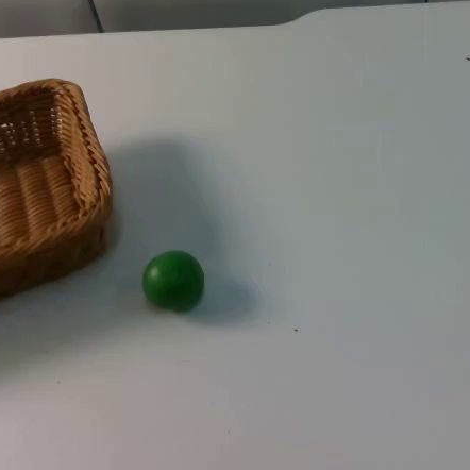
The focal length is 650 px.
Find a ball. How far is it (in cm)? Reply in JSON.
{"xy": [173, 280], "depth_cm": 45.7}
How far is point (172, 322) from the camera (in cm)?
47.8
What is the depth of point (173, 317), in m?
0.481
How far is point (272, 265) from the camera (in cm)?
50.7
